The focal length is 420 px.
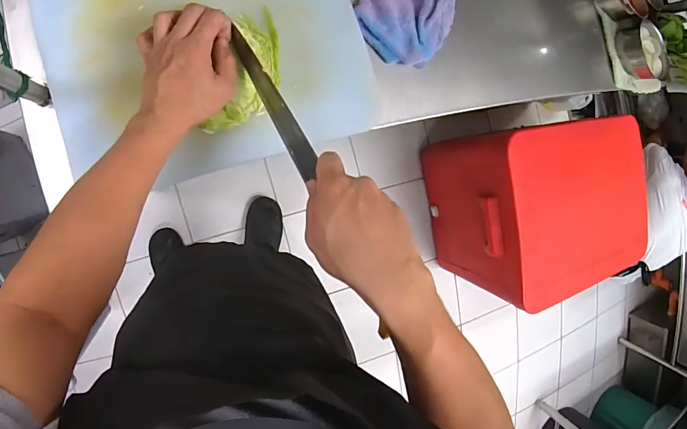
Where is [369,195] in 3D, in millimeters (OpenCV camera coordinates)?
(21, -15, 337)

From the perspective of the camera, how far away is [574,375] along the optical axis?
1.916 m

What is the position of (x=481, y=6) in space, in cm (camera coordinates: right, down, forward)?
(24.7, -34.3, 60.9)

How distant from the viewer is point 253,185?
128.9 centimetres

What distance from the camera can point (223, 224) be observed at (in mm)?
1298

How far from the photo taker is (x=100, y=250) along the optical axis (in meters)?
0.284

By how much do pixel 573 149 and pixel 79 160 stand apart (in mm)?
1186

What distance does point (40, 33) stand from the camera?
0.383m

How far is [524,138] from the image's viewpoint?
1003 millimetres

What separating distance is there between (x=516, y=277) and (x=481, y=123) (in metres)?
0.716

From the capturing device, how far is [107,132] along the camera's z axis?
42.8 centimetres

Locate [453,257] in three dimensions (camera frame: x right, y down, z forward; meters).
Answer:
(0.380, 0.138, 1.398)

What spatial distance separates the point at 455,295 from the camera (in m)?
1.629

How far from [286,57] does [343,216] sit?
9.82 inches

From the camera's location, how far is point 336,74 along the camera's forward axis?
1.647 ft
